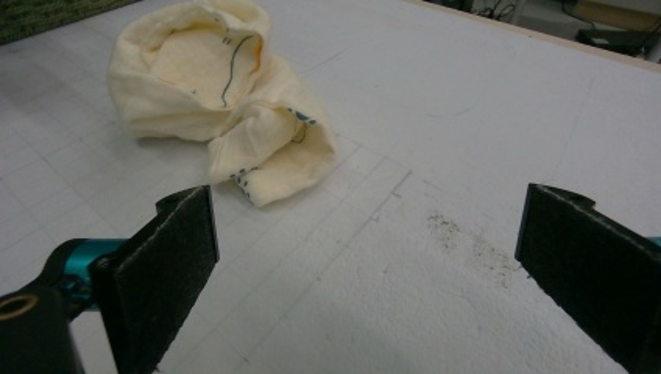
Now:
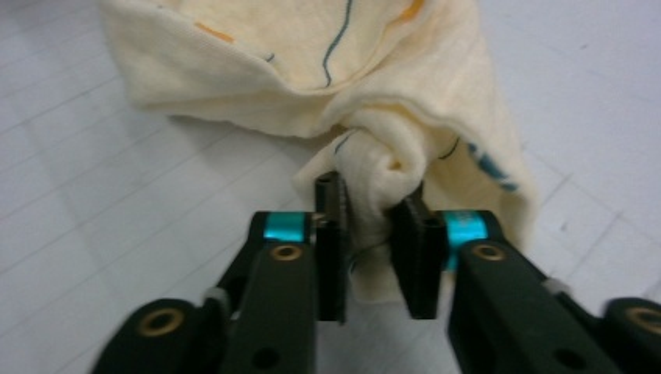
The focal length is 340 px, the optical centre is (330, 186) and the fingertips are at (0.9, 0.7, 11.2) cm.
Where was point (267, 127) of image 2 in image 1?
[197, 135]
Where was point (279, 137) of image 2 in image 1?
[204, 142]
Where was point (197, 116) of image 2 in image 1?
[157, 132]
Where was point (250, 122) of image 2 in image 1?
[187, 133]
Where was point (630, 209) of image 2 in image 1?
[391, 154]
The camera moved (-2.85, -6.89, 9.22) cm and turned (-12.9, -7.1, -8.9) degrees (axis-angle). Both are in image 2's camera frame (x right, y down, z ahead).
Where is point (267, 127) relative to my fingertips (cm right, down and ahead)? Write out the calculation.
Same point in image 1: (197, 135)
Lens distortion: small
Without the rotation = (197, 135) rotated by (12.9, 7.1, 8.9) degrees = (252, 39)
Shift in y = 39 − 127 = -88 px
Pixels from centre = 39 − 186 = -147 px
Depth = (focal length × move down − pixels from centre × move ahead) ÷ shift = (340 × (-6.89) − (-147) × 9.22) ÷ (-88) = (-2342.6 − (-1355.34)) ÷ (-88) = -987.26 ÷ (-88) = 11.2 cm
Right of the camera = (x − centre x) × depth ÷ focal length = (267 − 330) × 11.2 ÷ 340 = -2.1 cm
Down from the camera = (y − centre y) × depth ÷ focal length = (127 − 186) × 11.2 ÷ 340 = -1.9 cm
Offset = (right, down, depth) − fingertips = (-2.1, -1.9, 11.2) − (0.9, 0.7, 11.2) = (-3.0, -2.6, 0.0) cm
Is that point where the fingertips would close? no
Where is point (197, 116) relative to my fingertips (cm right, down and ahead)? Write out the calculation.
Same point in image 1: (157, 132)
Lens distortion: small
Without the rotation = (157, 132) rotated by (12.9, 7.1, 8.9) degrees = (213, 30)
Shift in y = 30 − 116 = -86 px
Pixels from centre = 30 − 186 = -156 px
Depth = (focal length × move down − pixels from centre × move ahead) ÷ shift = (340 × (-6.89) − (-156) × 9.22) ÷ (-86) = (-2342.6 − (-1438.32)) ÷ (-86) = -904.28 ÷ (-86) = 10.5 cm
Right of the camera = (x − centre x) × depth ÷ focal length = (197 − 330) × 10.5 ÷ 340 = -4.1 cm
Down from the camera = (y − centre y) × depth ÷ focal length = (116 − 186) × 10.5 ÷ 340 = -2.2 cm
Offset = (right, down, depth) − fingertips = (-4.1, -2.2, 10.5) − (0.9, 0.7, 11.2) = (-5.0, -2.9, -0.7) cm
Is that point where the fingertips would close? no
